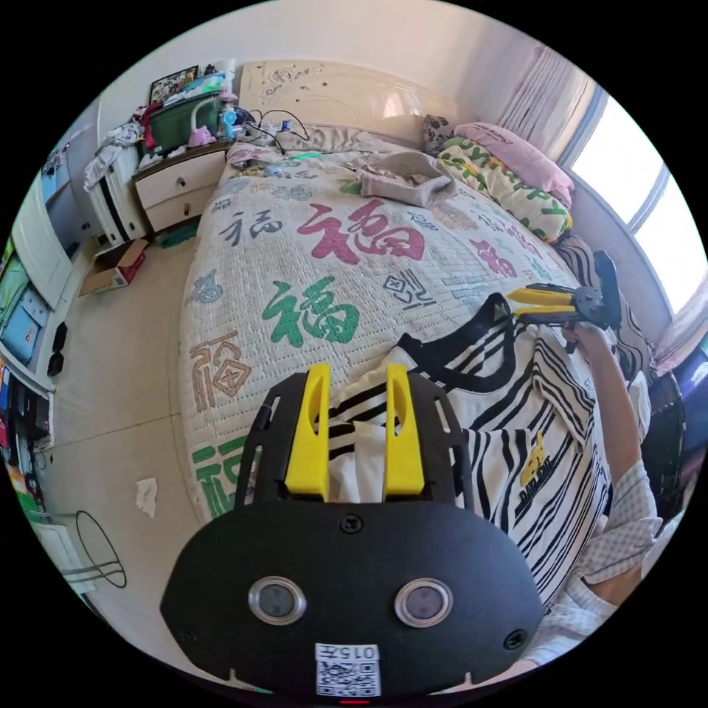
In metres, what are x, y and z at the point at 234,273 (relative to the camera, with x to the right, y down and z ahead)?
(-0.172, -0.122, 0.245)

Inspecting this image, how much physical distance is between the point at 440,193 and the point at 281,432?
0.627 meters

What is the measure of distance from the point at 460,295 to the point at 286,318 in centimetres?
25.1

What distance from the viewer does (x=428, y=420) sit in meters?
0.083

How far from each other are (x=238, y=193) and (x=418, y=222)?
1.379 ft

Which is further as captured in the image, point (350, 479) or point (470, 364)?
point (470, 364)

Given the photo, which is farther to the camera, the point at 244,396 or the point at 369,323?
the point at 369,323

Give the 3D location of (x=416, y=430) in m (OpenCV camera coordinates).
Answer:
(0.024, 0.028, 0.079)

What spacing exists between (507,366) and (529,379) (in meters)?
0.053

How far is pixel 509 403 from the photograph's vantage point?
22.4 cm

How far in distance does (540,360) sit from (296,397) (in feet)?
1.273

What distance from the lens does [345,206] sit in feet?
1.174

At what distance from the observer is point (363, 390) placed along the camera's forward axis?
194 mm

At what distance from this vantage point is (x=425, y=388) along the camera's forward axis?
9.9cm

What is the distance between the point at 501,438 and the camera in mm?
196

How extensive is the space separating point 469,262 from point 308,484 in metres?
0.433

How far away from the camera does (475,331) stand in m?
0.255

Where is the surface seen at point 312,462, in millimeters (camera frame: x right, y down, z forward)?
(-16, 36, 67)

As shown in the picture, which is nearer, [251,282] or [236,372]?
[236,372]

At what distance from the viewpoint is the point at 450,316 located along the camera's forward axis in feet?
0.849

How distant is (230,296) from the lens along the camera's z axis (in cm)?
22.8

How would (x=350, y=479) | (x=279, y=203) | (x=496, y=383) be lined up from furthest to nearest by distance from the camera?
(x=279, y=203), (x=496, y=383), (x=350, y=479)

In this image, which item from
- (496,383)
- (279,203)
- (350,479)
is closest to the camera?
(350,479)
